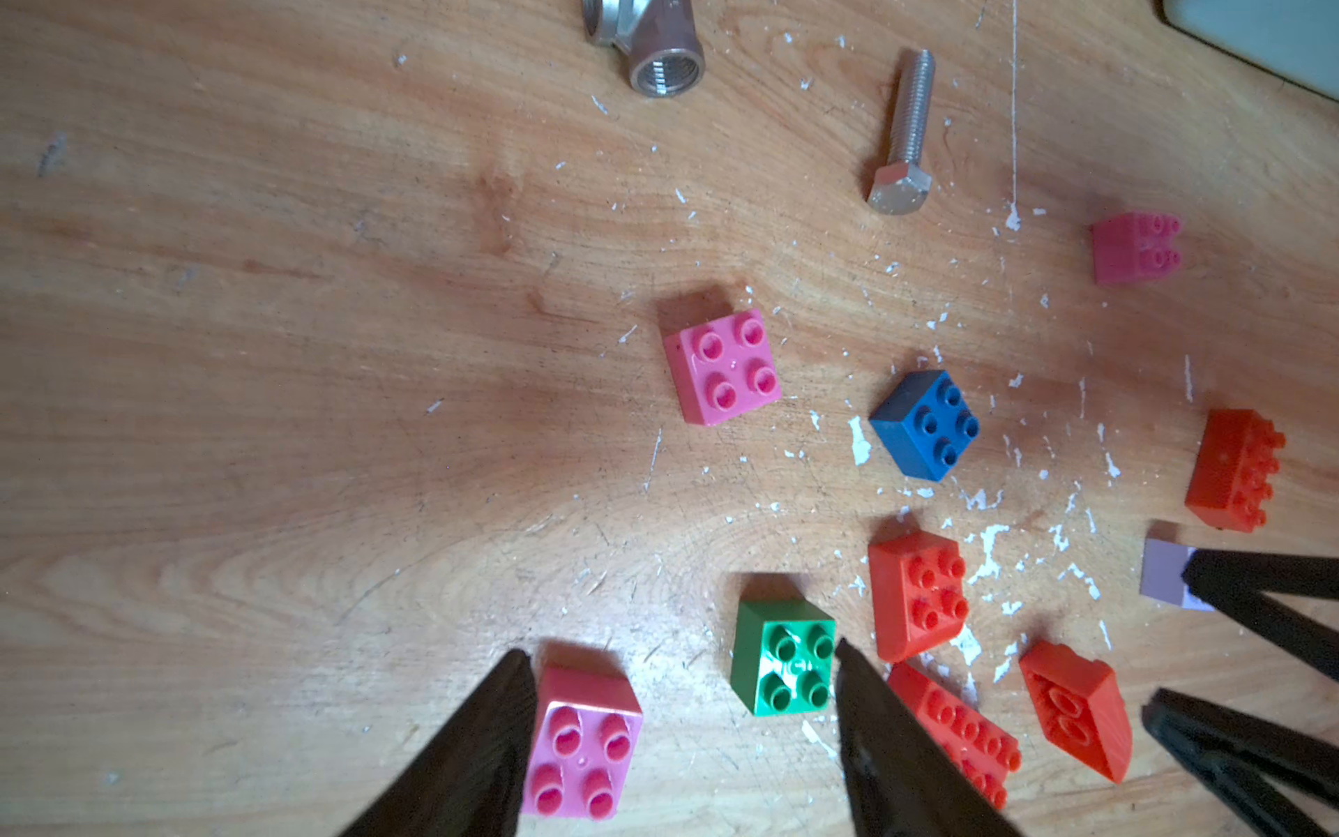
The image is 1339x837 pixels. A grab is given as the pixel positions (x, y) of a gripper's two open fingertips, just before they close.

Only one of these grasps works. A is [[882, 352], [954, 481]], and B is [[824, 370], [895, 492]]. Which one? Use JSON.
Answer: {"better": "A", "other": "slips"}

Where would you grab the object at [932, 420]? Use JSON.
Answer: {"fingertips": [[882, 363], [948, 478]]}

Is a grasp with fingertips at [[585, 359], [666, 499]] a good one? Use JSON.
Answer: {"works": false, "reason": "misses"}

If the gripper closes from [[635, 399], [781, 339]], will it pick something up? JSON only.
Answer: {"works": true}

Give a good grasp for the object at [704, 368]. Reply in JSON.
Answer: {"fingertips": [[648, 391], [773, 348]]}

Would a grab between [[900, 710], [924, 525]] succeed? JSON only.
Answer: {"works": false, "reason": "blocked"}

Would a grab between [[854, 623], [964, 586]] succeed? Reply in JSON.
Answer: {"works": true}

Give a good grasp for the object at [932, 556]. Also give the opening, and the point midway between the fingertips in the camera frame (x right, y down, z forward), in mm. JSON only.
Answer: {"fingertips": [[843, 654], [973, 584]], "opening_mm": 76, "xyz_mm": [104, 87, 206]}

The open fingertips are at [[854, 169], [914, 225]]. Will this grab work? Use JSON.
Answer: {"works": true}

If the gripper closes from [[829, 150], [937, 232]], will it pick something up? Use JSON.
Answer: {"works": true}

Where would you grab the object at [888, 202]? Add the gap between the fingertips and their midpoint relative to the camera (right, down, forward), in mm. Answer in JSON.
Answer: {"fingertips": [[875, 231], [895, 160]], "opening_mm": 32, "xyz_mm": [89, -84, 201]}

